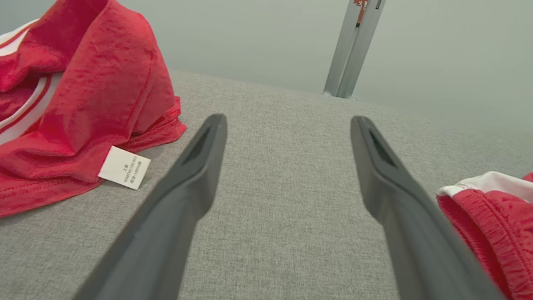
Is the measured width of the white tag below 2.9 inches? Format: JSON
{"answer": true}
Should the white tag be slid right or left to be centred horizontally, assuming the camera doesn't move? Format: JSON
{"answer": "right"}
